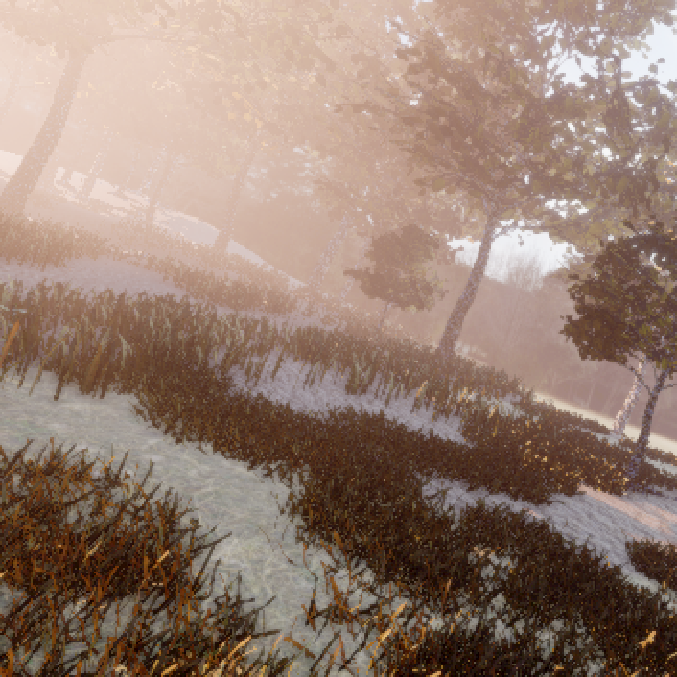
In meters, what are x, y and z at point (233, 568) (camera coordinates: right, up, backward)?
(-1.06, -2.37, -7.12)

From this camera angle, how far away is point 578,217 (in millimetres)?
33960

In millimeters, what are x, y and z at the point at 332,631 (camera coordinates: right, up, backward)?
(0, -2781, -6494)

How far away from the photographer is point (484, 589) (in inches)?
311

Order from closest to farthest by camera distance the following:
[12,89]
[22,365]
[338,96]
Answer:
1. [22,365]
2. [338,96]
3. [12,89]

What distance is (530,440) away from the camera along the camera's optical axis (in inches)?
806

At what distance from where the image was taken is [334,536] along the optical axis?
313 inches

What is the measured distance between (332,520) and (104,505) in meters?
2.93

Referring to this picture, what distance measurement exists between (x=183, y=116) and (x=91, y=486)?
56332 millimetres

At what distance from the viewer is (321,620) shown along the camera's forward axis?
6638mm

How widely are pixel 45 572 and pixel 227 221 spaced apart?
58604mm

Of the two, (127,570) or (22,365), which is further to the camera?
(22,365)

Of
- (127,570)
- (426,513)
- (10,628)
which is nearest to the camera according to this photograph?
(10,628)

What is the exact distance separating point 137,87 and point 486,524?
2313 inches

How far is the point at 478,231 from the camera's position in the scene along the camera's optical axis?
6202 centimetres

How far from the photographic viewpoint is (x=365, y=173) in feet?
175

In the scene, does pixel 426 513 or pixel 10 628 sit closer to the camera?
pixel 10 628

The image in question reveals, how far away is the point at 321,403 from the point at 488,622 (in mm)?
9873

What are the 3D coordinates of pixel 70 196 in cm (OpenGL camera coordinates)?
(-2780, 1539, -6618)

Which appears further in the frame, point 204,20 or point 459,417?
point 204,20

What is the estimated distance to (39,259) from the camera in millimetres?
26325

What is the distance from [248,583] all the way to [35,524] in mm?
2136

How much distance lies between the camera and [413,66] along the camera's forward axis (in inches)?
1011
